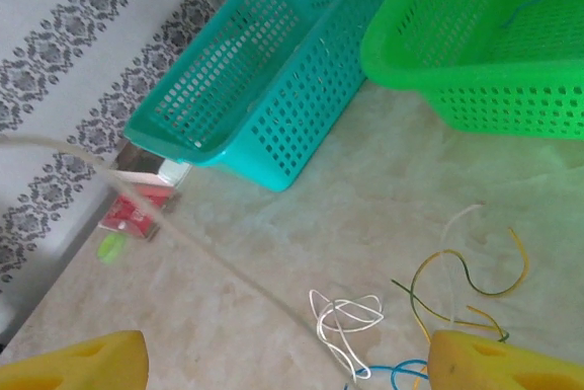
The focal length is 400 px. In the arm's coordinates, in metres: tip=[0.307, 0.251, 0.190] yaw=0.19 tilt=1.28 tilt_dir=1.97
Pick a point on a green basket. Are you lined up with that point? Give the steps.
Green basket: at (532, 77)
Where the gripper would land if it went straight down: below the picture
Gap right in the picture ≈ 0.098 m
Gap up in the picture ≈ 0.143 m
Picture right, in the arm's axes = (cos(yaw), sin(yaw)) = (cos(0.19), sin(0.19)) = (0.982, 0.189)
Picture up, in the arm's axes = (-sin(yaw), cos(yaw)) = (-0.189, 0.982)
Move = gap right * picture right + gap up * picture up = 0.098 * (0.982, 0.189) + 0.143 * (-0.189, 0.982) = (0.069, 0.159) m
New position = tip + move = (0.307, 0.251) + (0.069, 0.159) = (0.376, 0.410) m
Distance to move = sqrt(0.069^2 + 0.159^2) = 0.173 m
Lined up (within 0.02 m)? 0.173 >= 0.02, so no
